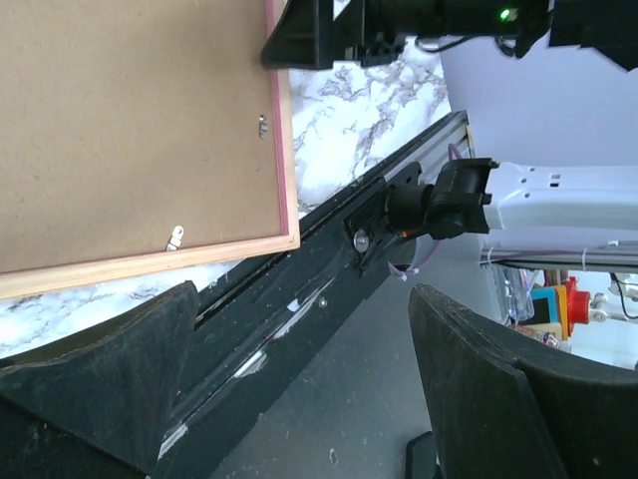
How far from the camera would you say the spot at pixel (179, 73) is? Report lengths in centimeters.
32 cm
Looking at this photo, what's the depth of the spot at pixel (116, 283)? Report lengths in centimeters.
29 cm
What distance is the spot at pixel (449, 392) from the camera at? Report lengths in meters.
0.10 m
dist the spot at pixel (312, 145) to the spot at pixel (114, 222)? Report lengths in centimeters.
23 cm
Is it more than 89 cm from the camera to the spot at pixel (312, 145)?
No
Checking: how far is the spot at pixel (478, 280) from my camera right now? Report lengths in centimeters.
80 cm
